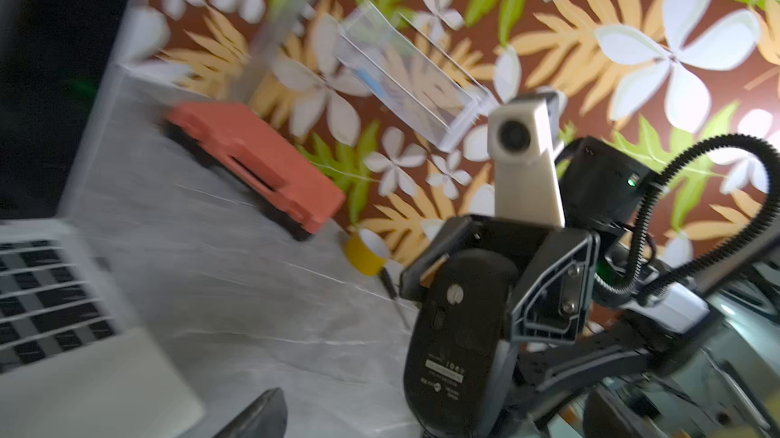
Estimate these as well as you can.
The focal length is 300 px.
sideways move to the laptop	244 mm left
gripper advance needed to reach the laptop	84 mm
